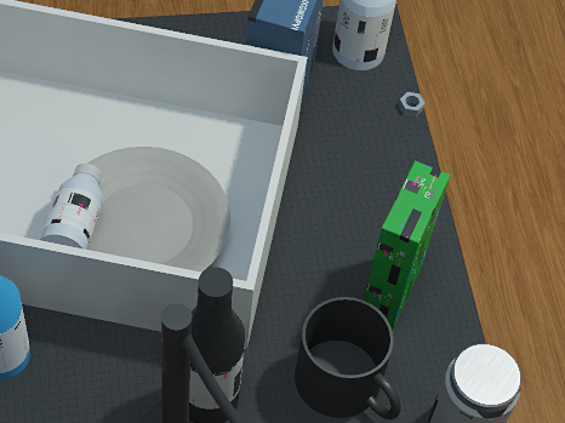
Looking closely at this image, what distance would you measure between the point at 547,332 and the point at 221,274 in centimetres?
108.0

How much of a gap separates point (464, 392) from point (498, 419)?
4.9 cm

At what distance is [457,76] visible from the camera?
2.349 meters

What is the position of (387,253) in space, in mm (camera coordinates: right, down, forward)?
(102, 41, 1241)

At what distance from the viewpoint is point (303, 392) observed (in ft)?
4.219

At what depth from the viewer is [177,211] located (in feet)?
4.615

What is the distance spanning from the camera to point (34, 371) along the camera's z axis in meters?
1.295

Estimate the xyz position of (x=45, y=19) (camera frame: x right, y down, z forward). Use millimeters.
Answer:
(-259, -209, 1413)

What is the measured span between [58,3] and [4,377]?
1229 mm

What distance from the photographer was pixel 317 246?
55.23 inches

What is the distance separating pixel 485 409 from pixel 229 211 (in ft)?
1.217

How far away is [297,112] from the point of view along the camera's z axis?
142.3 centimetres

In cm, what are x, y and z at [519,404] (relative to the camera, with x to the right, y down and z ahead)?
(36.9, 30.0, 198.6)

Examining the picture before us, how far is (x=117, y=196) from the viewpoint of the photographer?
1.411 metres

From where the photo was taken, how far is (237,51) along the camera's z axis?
1396 millimetres

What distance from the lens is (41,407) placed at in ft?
4.178
